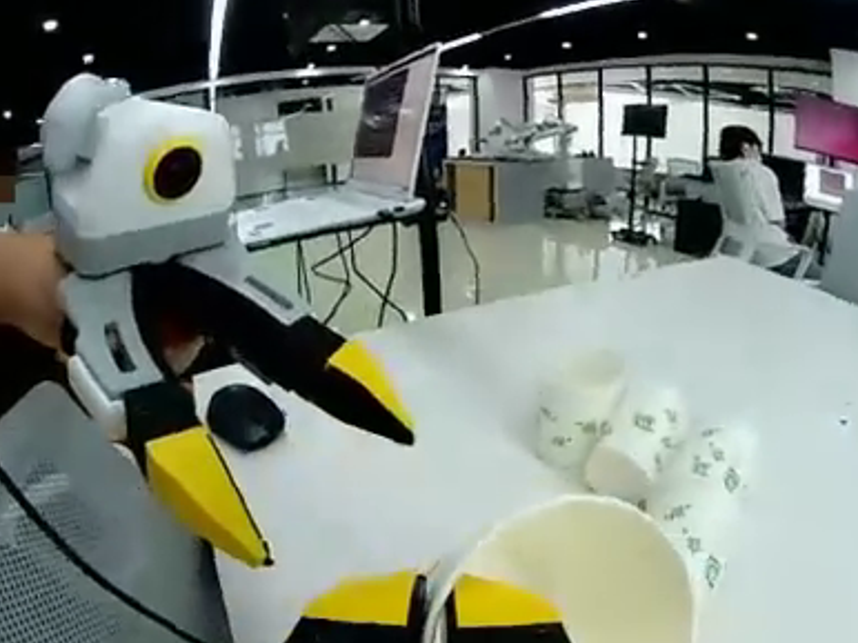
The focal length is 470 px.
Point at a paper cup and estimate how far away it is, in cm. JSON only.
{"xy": [581, 397], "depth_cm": 32.8}
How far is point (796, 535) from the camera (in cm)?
25.9
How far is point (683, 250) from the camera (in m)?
3.745
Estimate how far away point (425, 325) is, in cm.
64.9
